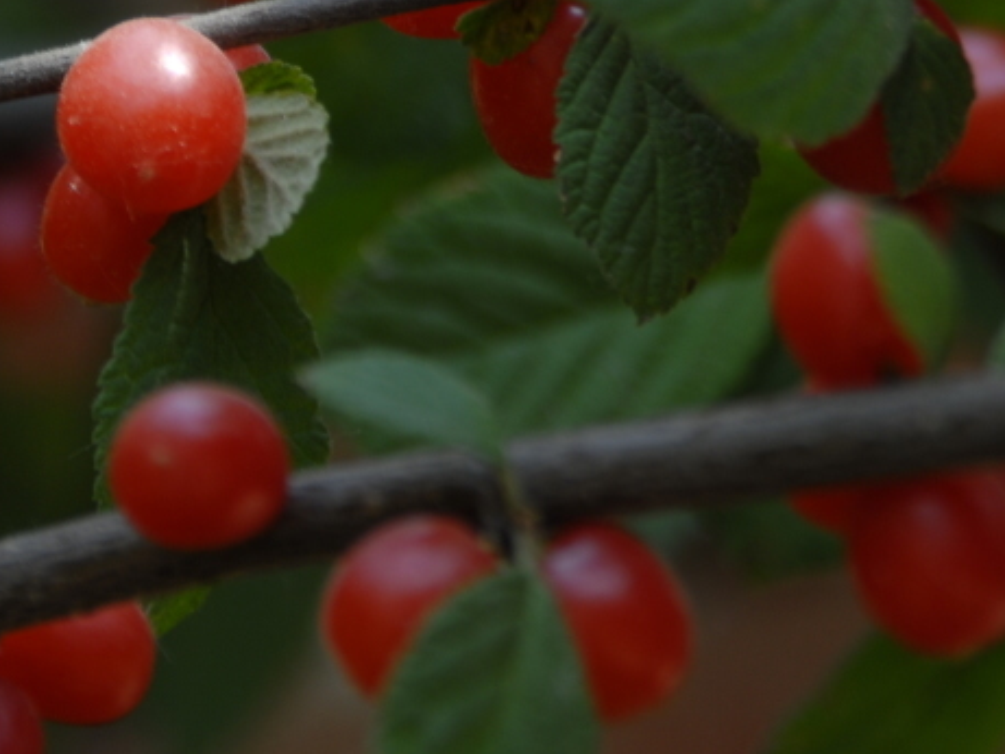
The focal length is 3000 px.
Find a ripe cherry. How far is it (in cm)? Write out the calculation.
Pixel: (620, 615)
Opposite edges: (587, 524), (655, 704)
Size in the image = √((655 - 587)² + (704 - 524)²) = 192 px
Real size ≈ 1.1 cm
Depth = focal length · real size / size in the image = 3000 · 1.1 / 192 = 17.2 cm
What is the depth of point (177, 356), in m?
0.187
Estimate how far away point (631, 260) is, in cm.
17.9
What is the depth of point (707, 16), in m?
0.164
